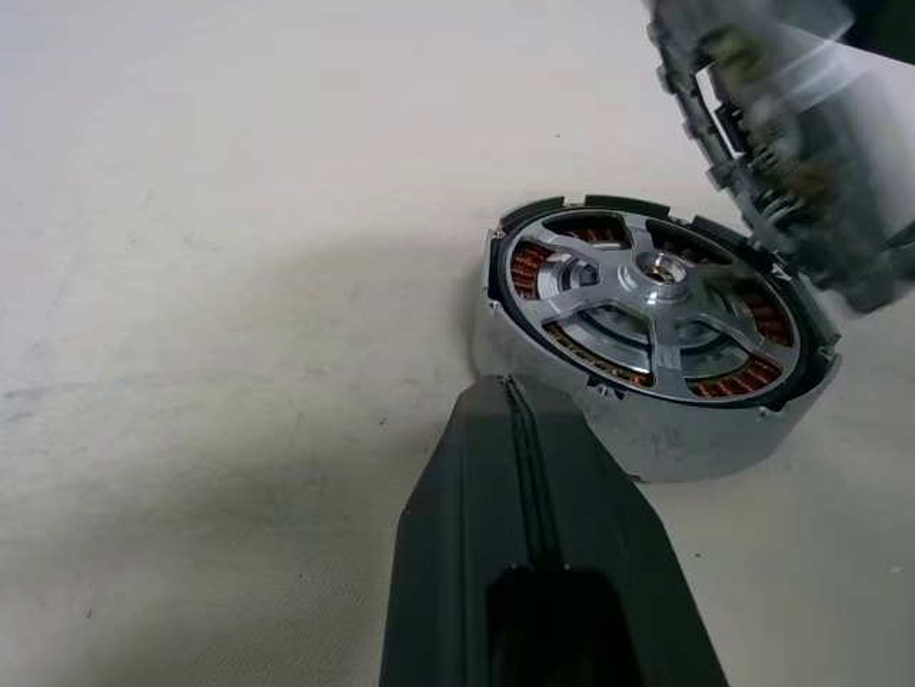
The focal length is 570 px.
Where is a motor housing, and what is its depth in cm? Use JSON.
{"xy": [651, 438], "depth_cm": 12.2}
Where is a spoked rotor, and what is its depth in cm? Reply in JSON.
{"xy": [659, 301], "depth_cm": 13.8}
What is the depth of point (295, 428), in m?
0.139
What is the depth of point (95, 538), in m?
0.113
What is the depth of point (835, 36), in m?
0.093
